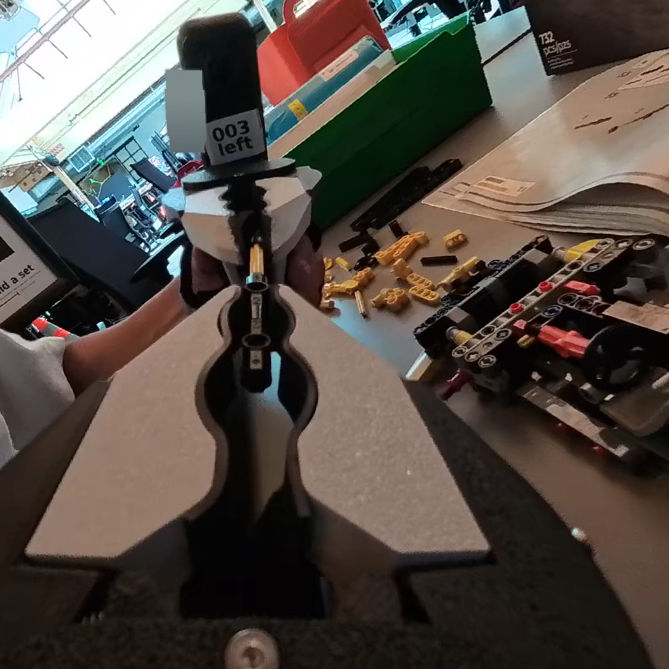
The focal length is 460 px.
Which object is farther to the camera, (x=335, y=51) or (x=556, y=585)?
(x=335, y=51)

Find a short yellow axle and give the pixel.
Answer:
[255, 260]

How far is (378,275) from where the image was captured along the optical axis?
15.87 inches

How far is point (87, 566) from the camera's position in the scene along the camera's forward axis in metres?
0.058

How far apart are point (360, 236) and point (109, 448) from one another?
1.380 feet

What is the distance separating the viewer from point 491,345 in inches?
8.73

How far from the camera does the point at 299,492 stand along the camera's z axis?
2.85 inches

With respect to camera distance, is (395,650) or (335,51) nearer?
(395,650)

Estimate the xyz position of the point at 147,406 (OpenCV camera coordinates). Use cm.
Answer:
(-3.6, 1.4, 8.4)

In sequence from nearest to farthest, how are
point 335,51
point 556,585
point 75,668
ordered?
point 75,668
point 556,585
point 335,51

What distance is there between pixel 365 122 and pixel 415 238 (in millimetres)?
215

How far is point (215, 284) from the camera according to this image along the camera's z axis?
0.262 meters

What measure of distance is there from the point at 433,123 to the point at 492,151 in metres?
0.127

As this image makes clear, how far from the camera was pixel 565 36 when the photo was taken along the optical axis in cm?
50.1

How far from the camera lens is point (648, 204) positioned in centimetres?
25.1

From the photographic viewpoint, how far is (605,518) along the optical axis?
0.169 m

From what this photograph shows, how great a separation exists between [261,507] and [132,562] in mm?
191

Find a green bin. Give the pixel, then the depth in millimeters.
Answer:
[396,122], 553 millimeters

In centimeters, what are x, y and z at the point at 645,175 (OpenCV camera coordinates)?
(13.6, -7.1, 23.8)
